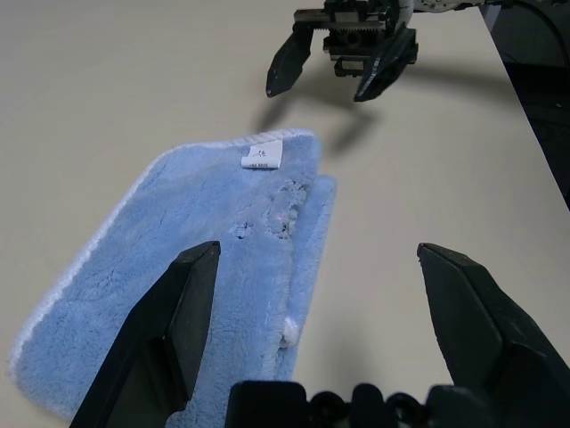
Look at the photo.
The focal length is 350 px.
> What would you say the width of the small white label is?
About 1.0 inches, judging by the image.
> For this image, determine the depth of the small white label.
Somewhere near 10.3 inches.
